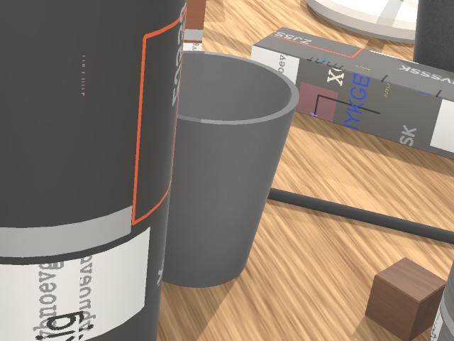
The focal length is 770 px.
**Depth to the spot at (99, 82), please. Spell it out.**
nineteen centimetres

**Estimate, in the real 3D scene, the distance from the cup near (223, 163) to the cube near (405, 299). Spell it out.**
nine centimetres

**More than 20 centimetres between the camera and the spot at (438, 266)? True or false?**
true

